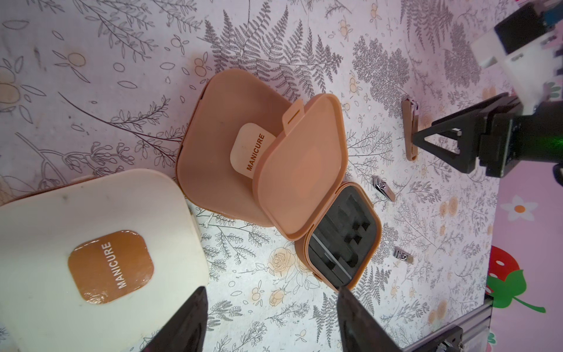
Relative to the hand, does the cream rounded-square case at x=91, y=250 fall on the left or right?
left
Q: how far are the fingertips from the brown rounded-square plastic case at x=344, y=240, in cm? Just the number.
16.4
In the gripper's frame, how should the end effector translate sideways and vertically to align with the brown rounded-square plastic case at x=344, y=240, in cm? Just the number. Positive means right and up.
[8.3, -7.9]
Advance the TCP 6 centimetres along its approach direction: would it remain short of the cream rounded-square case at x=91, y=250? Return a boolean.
False
